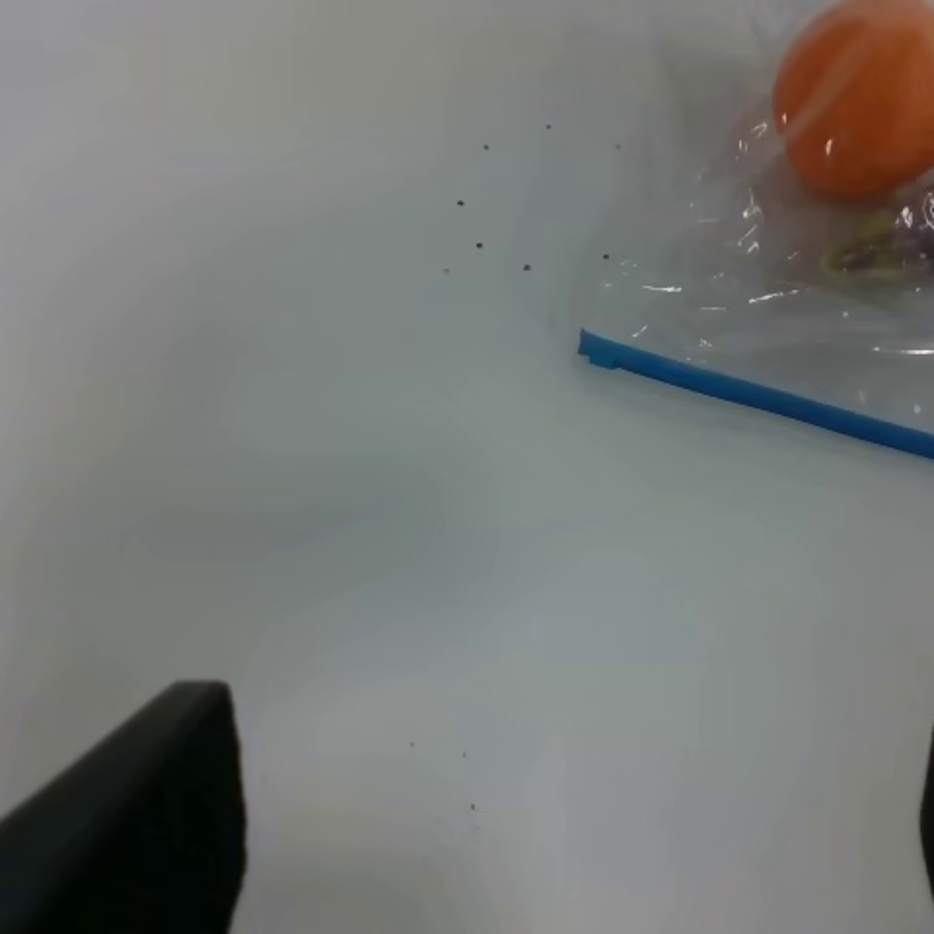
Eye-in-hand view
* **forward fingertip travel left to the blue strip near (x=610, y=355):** 11.3 in
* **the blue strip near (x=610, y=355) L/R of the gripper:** Right
